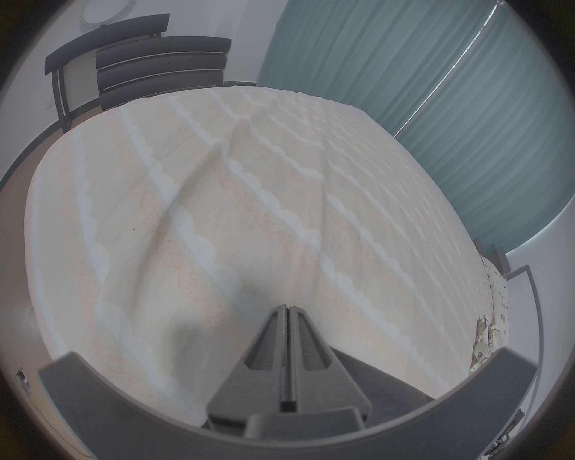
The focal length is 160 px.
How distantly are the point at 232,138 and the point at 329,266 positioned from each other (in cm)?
18.8

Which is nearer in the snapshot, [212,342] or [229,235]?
[212,342]

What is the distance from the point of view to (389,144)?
0.58 meters

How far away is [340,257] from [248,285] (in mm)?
94

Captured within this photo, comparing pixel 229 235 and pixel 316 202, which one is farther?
pixel 316 202

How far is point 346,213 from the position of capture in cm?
18.9

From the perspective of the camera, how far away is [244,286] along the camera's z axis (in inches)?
4.11

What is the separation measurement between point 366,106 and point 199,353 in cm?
175.0

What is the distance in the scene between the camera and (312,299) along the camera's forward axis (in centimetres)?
11.8

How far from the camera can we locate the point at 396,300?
0.504 feet

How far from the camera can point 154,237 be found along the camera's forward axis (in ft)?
0.29

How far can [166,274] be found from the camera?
0.283 ft

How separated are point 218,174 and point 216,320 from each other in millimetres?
129

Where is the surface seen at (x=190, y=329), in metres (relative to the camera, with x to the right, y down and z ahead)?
(-0.060, 0.063, 0.077)

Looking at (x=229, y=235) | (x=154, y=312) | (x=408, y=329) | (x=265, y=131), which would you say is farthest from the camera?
(x=265, y=131)

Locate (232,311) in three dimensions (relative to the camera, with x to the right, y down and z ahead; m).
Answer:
(-0.036, 0.054, 0.093)

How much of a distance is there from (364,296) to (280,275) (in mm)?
92

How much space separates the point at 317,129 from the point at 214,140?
0.758 feet

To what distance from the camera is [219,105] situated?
0.697 ft

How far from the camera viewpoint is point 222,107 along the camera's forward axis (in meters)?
0.21

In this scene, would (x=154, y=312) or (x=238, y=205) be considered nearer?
(x=154, y=312)

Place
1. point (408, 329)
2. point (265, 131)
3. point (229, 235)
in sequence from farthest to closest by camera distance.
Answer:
point (265, 131) > point (408, 329) > point (229, 235)

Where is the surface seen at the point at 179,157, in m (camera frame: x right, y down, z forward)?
(-0.113, -0.075, 0.134)
